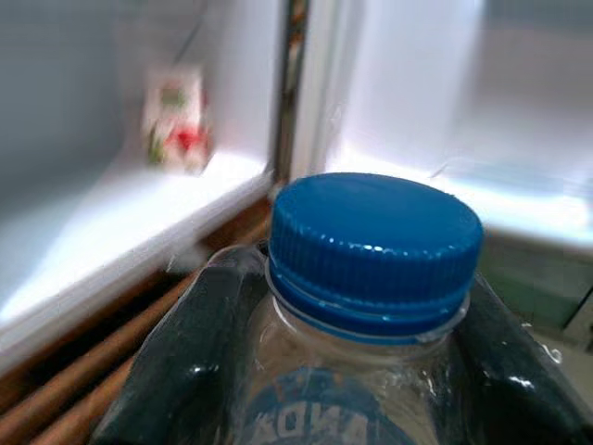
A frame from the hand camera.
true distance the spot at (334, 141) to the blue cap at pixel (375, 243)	40.0 centimetres
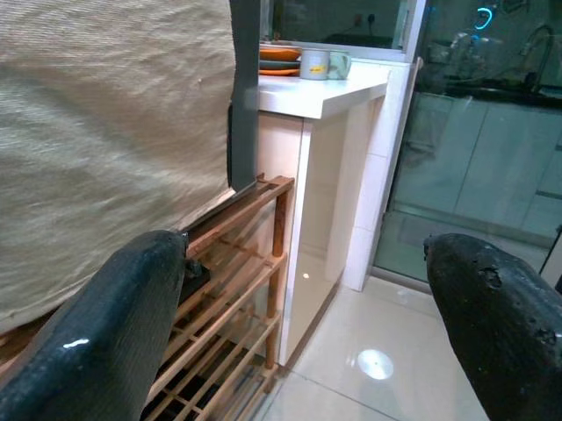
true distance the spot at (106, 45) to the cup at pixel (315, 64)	72.4 centimetres
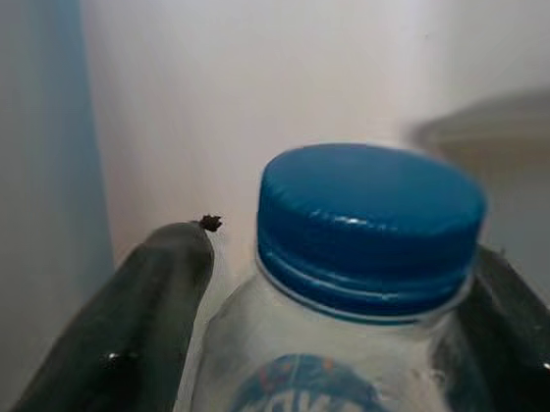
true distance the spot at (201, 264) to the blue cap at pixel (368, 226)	3.3 centimetres
